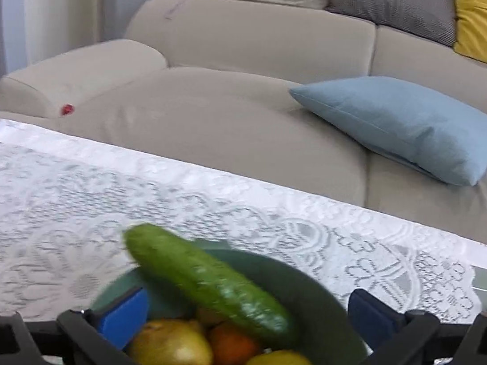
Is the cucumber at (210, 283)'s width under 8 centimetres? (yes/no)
Yes.
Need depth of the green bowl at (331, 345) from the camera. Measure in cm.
Approximately 23.2 centimetres.
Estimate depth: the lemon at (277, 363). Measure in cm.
Approximately 21.6 centimetres.
